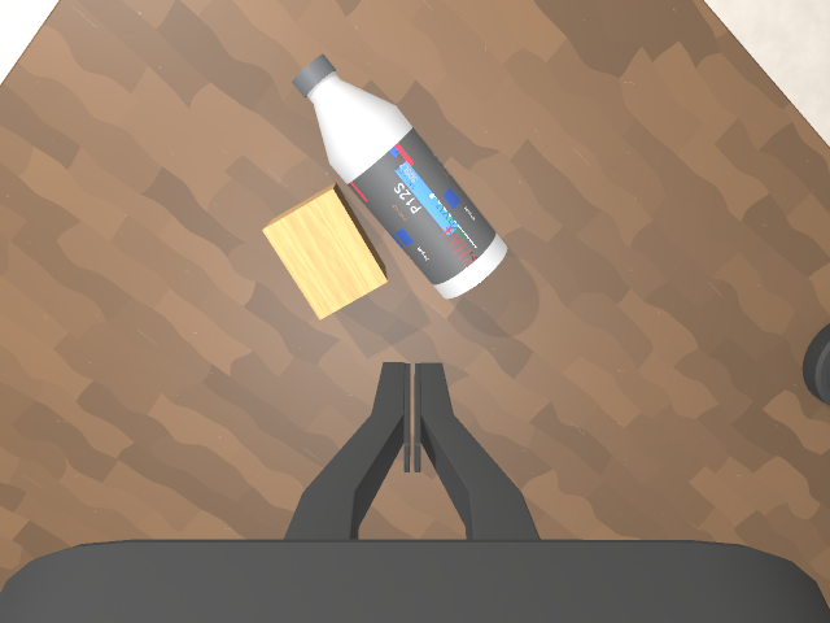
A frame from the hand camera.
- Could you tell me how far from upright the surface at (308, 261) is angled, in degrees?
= 90
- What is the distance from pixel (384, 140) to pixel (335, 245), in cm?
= 8
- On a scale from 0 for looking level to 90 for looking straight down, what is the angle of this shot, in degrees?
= 73
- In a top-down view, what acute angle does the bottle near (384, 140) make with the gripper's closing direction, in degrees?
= 50
